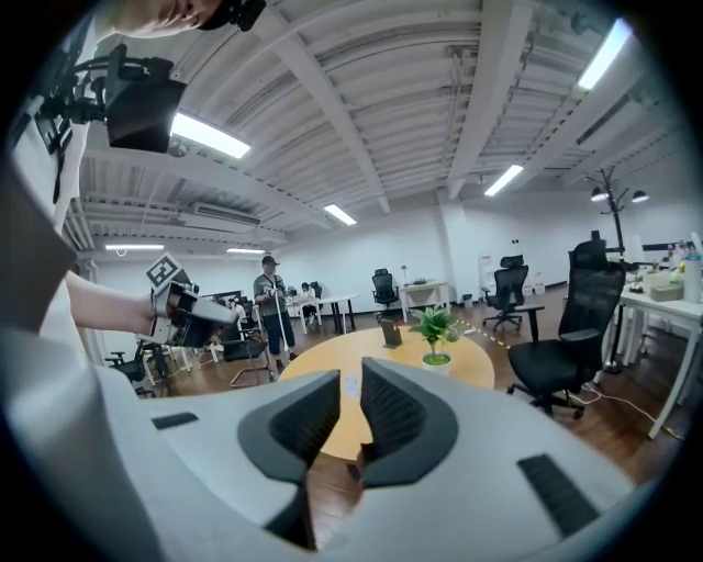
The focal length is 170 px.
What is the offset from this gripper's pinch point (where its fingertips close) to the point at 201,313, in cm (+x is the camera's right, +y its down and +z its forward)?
(-22.9, 0.1, 10.4)

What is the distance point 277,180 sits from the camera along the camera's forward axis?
2449 millimetres

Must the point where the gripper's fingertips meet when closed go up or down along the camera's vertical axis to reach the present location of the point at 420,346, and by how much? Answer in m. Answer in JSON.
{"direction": "down", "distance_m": 0.310}

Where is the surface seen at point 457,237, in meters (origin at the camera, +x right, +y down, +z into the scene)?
(2.602, -1.016, 3.553)

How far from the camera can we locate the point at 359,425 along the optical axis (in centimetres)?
39.9

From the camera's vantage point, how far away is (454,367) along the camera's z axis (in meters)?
0.57

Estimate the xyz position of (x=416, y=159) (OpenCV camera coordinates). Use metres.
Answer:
(1.187, -2.127, 2.455)

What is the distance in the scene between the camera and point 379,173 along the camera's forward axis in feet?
9.21

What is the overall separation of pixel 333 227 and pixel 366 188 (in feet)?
5.80

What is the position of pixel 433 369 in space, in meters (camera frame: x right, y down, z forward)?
(0.276, 0.298, 0.478)

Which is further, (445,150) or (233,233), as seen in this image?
(233,233)

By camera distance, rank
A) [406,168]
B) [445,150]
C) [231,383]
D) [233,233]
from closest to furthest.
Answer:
[231,383], [445,150], [406,168], [233,233]

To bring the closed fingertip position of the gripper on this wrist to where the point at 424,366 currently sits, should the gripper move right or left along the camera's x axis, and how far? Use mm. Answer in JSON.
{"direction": "right", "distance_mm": 265}

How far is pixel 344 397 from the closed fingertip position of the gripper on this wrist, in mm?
583

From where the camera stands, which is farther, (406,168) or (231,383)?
(406,168)

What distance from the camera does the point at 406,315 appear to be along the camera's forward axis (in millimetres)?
3797

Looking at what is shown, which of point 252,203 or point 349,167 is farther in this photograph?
point 252,203

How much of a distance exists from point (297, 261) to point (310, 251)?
59.5 centimetres

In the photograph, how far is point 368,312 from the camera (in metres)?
4.69

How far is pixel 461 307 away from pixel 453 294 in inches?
20.30

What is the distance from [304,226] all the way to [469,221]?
4779 mm

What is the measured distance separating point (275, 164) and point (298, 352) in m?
3.12

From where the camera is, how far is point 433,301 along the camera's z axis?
4.03m

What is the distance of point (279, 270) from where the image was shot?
5.58 metres

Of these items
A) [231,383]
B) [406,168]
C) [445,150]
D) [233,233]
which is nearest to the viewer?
[231,383]

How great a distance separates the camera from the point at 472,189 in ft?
11.21

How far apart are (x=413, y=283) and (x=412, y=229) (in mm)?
1468
